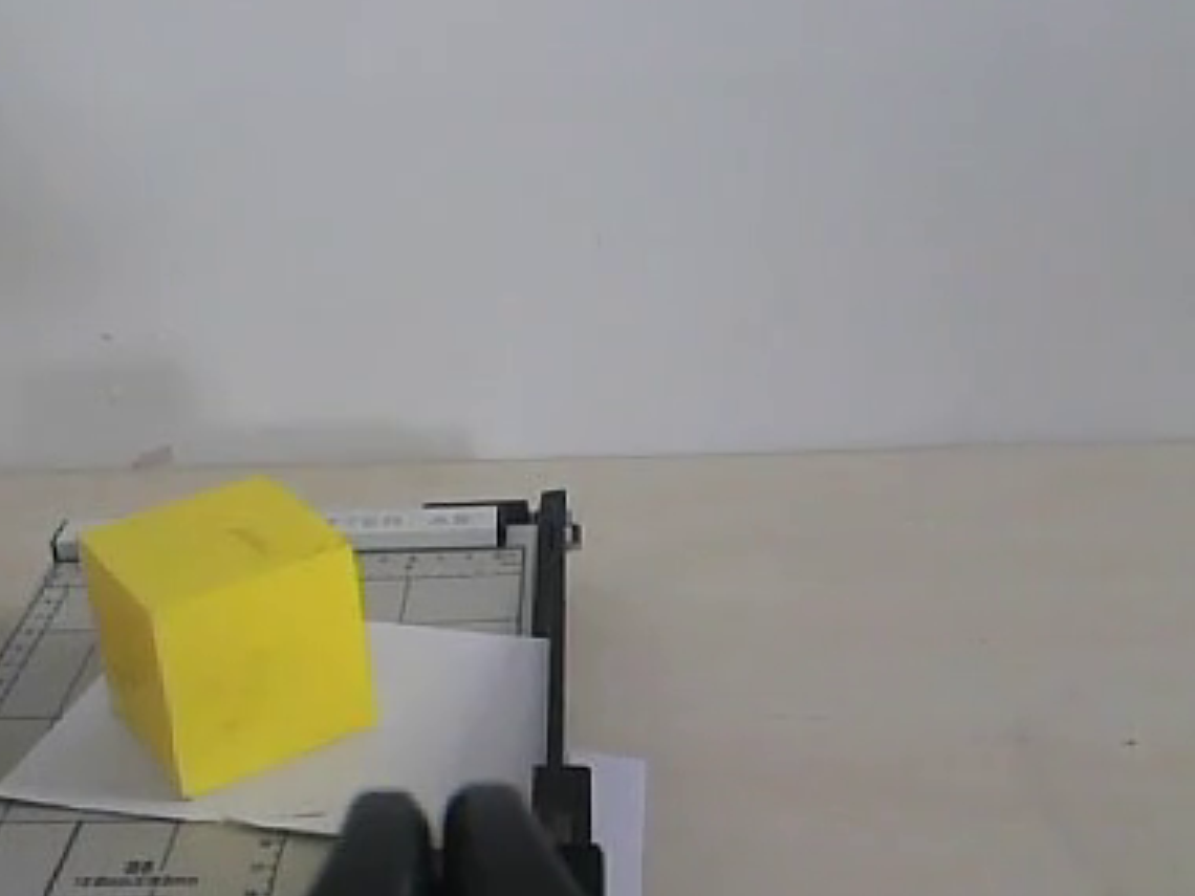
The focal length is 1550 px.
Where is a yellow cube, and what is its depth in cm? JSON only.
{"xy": [227, 595], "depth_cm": 41.9}
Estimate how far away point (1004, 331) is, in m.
0.669
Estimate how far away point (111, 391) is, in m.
0.731
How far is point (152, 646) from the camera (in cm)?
41.7
